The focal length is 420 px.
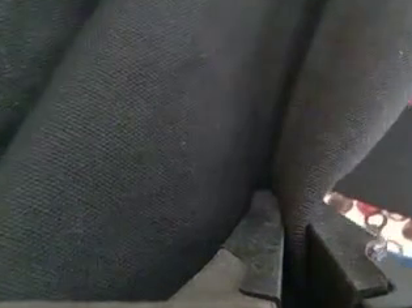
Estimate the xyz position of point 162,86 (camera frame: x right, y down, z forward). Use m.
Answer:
(-0.010, -0.015, 0.098)

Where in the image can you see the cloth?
[296, 192]

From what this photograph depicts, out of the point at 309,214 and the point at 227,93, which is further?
the point at 227,93

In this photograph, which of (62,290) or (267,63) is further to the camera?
(267,63)

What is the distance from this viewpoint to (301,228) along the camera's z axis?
84 mm

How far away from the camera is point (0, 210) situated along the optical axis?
86 mm

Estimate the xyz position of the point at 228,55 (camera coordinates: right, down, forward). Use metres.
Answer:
(0.006, -0.025, 0.108)

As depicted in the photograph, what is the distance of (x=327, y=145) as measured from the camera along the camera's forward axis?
0.329 feet

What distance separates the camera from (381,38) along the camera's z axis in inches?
4.08

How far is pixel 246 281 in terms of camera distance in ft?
0.20

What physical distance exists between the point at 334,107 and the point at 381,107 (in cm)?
1.2

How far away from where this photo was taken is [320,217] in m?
0.09

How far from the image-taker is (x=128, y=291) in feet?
0.33

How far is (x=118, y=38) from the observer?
0.307ft

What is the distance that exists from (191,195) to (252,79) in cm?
3.5

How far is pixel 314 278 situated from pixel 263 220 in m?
0.01

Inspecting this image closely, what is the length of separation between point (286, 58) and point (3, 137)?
0.242ft
